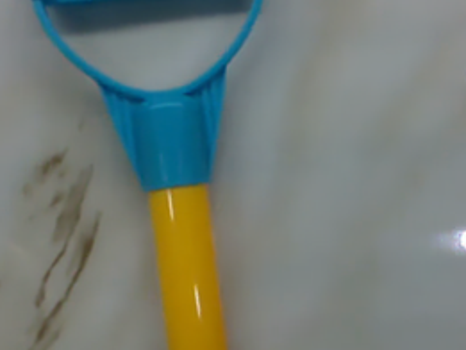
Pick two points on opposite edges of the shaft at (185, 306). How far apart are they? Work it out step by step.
Actual span ≈ 1.7 cm
Edge pixels: (163, 309), (220, 302)
Span in the image = √((220 - 163)² + (309 - 302)²) = 57 px
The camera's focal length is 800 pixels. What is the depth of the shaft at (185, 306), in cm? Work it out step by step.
Depth = focal length × actual span / span in the image = 800 × 1.7 / 57 = 23.9 cm
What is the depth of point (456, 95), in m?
0.27
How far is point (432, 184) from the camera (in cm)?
26.6
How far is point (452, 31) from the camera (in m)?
0.27
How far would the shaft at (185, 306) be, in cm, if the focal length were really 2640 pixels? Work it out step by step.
Depth = focal length × actual span / span in the image = 2640 × 1.7 / 57 = 78.7 cm
